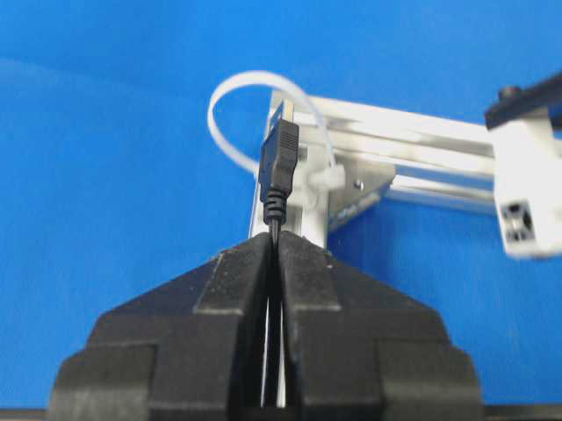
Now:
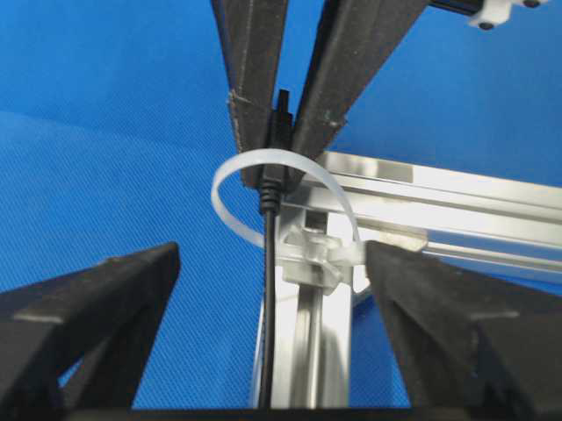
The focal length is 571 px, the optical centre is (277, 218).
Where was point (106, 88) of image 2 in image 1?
[112, 42]
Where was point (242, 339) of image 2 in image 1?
hidden
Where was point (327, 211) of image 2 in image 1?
[309, 145]
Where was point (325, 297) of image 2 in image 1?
[304, 218]
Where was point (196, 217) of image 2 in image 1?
[192, 155]
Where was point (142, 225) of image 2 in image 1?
[145, 161]
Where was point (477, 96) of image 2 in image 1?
[447, 58]
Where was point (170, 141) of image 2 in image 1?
[170, 90]
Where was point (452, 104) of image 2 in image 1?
[425, 65]
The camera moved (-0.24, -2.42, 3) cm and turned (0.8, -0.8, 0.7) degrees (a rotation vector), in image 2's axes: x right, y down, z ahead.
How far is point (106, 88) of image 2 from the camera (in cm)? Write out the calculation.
Same point in image 1: (112, 42)
Lens distortion: small
With the camera's turn undone = (112, 42) rotated by (-0.8, 0.8, -0.7) degrees = (119, 53)
Shift in y = 53 - 88 = -35 px
Pixels from centre = 53 - 218 = -165 px
Depth = (focal length × move down - pixels from centre × move ahead) / shift = (571 × (-2.42) - (-165) × 3) / (-35) = (-1381.82 - (-495)) / (-35) = -886.82 / (-35) = 25.3 cm
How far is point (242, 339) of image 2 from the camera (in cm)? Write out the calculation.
Same point in image 1: hidden, so can't triangulate
Depth ≈ 20.7 cm
